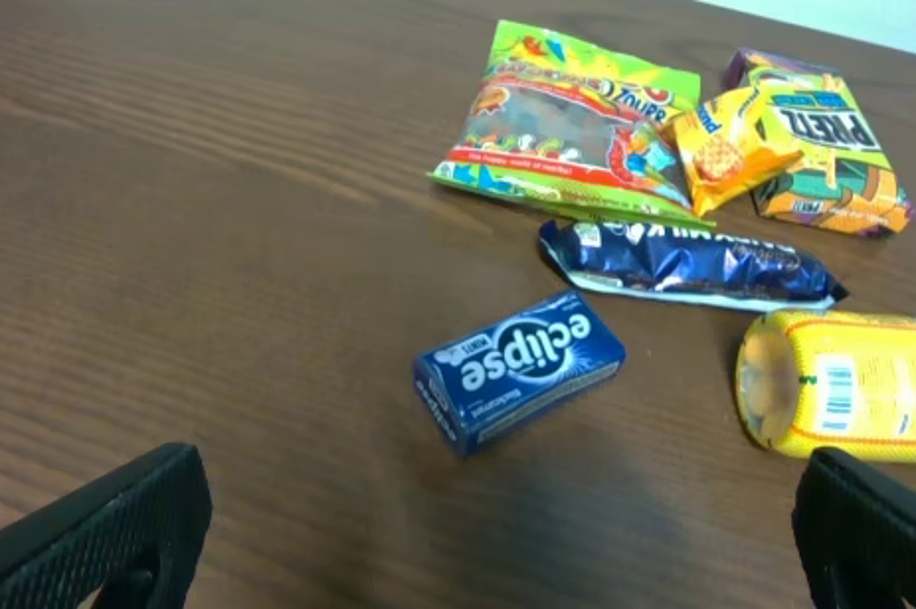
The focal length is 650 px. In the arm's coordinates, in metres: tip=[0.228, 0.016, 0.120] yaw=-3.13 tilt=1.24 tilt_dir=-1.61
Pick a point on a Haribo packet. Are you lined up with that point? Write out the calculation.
Haribo packet: at (560, 151)
Going straight down, the gripper lands: below the picture
Offset right in the picture: about 0.050 m
Offset up in the picture: about 0.234 m
Picture right, in the arm's axes = (cos(yaw), sin(yaw)) = (cos(-3.13), sin(-3.13)) = (-1.000, -0.012)
Picture up, in the arm's axes = (-sin(yaw), cos(yaw)) = (0.012, -1.000)
Move = offset right * picture right + offset up * picture up = 0.050 * (-1.000, -0.012) + 0.234 * (0.012, -1.000) = (-0.047, -0.235) m
New position = tip + move = (0.228, 0.016) + (-0.047, -0.235) = (0.181, -0.219) m
Length of the move = sqrt((-0.047)^2 + (-0.235)^2) = 0.240 m
Lined up (within 0.02 m)? 0.240 >= 0.02, so no
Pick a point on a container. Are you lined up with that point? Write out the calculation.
Container: at (895, 388)
Going straight down, the gripper lands: below the picture
Offset right in the picture: about 0.157 m
Offset up in the picture: about 0.084 m
Picture right, in the arm's axes = (cos(yaw), sin(yaw)) = (cos(-3.13), sin(-3.13)) = (-1.000, -0.012)
Picture up, in the arm's axes = (-sin(yaw), cos(yaw)) = (0.012, -1.000)
Move = offset right * picture right + offset up * picture up = 0.157 * (-1.000, -0.012) + 0.084 * (0.012, -1.000) = (-0.156, -0.086) m
New position = tip + move = (0.228, 0.016) + (-0.156, -0.086) = (0.072, -0.070) m
Length of the move = sqrt((-0.156)^2 + (-0.086)^2) = 0.178 m
Lined up (within 0.02 m)? 0.178 >= 0.02, so no
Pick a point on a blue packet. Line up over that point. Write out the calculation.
Blue packet: at (647, 261)
Going straight down, the gripper lands: below the picture
Offset right in the picture: about 0.088 m
Offset up in the picture: about 0.165 m
Picture right, in the arm's axes = (cos(yaw), sin(yaw)) = (cos(-3.13), sin(-3.13)) = (-1.000, -0.012)
Picture up, in the arm's axes = (-sin(yaw), cos(yaw)) = (0.012, -1.000)
Move = offset right * picture right + offset up * picture up = 0.088 * (-1.000, -0.012) + 0.165 * (0.012, -1.000) = (-0.086, -0.166) m
New position = tip + move = (0.228, 0.016) + (-0.086, -0.166) = (0.142, -0.150) m
Length of the move = sqrt((-0.086)^2 + (-0.166)^2) = 0.187 m
Lined up already (within 0.02 m)? 0.187 >= 0.02, so no
